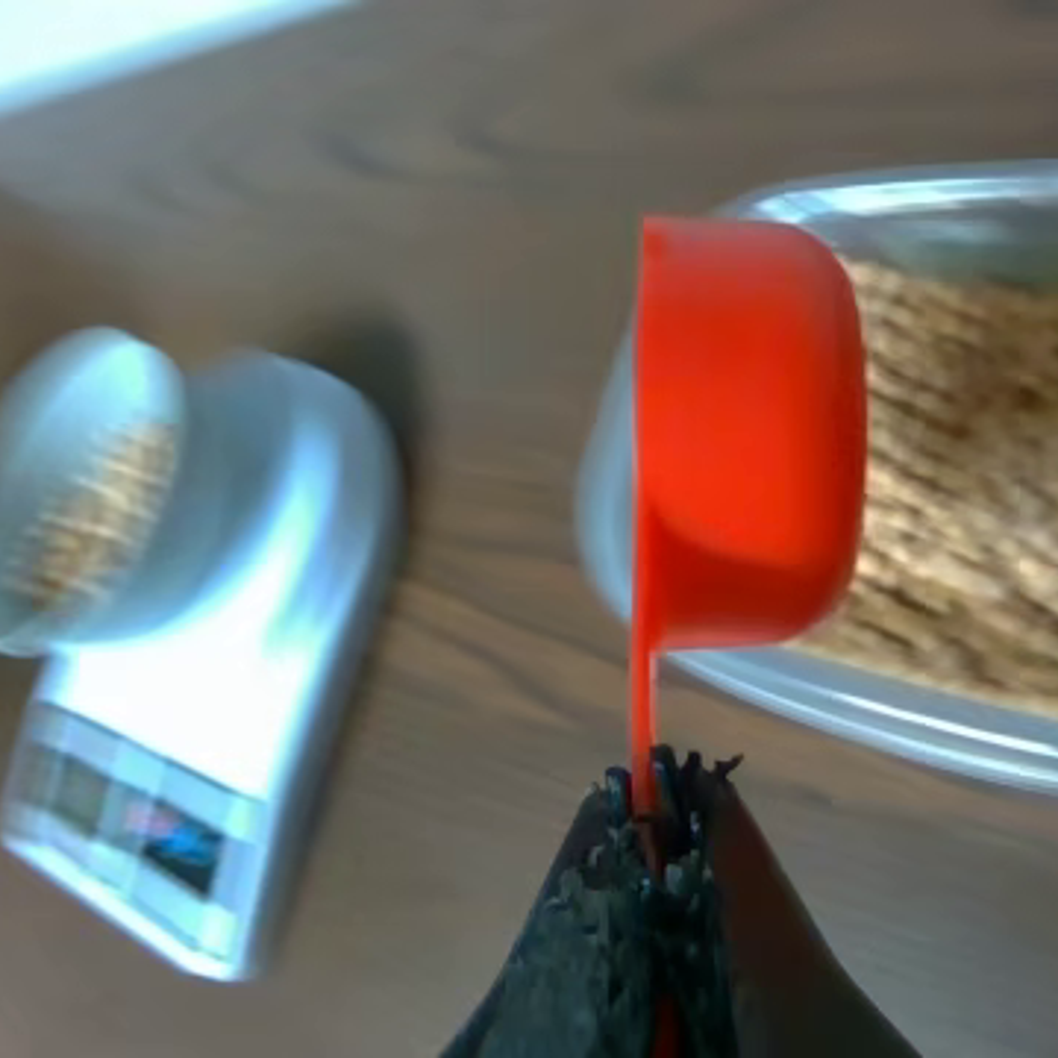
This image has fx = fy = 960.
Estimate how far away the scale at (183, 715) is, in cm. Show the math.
True size ≈ 22.1 cm
Opposite edges: (120, 926), (292, 364)
Size in pixels = √((292 − 120)² + (926 − 364)²) = 588 px
Depth = focal length × true size / size in pixels = 960 × 22.1 / 588 = 36.1 cm
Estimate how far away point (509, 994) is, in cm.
6.4
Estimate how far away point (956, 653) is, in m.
0.202
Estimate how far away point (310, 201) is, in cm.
48.6
